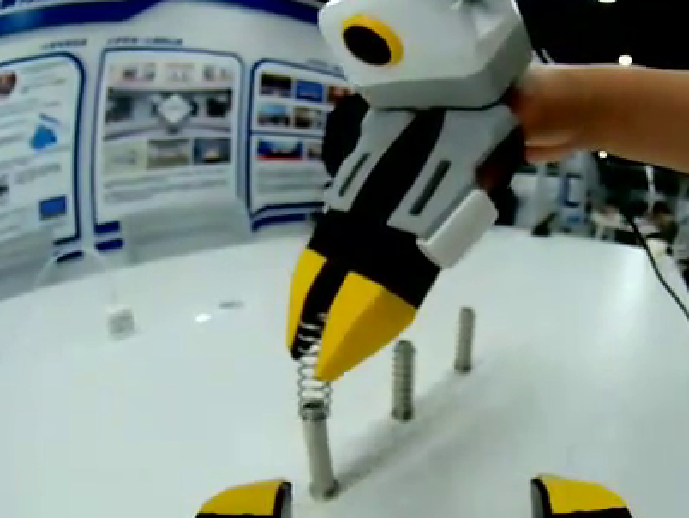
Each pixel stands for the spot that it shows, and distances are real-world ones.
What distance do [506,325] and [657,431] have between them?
0.796 ft

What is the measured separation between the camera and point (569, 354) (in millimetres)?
318

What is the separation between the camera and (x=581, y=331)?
0.372 m

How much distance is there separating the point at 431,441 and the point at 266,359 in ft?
0.612

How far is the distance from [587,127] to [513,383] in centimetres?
21.7

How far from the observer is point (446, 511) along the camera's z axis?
149 mm

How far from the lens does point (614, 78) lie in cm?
14.2

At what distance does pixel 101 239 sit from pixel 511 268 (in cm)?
200.8

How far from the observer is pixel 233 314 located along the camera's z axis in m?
0.468

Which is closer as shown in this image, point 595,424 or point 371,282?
point 371,282

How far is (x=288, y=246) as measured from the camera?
41.11 inches

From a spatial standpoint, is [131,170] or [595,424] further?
[131,170]

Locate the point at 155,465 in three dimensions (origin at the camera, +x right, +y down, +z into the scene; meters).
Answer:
(-0.130, 0.125, 0.186)

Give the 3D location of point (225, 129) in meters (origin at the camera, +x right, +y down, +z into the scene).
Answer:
(-0.771, -0.829, 2.129)

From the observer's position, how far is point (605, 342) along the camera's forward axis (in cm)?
33.7

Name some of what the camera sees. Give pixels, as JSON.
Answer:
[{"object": "spring", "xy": [311, 386]}]

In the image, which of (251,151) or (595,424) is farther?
(251,151)

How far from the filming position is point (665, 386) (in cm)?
22.7
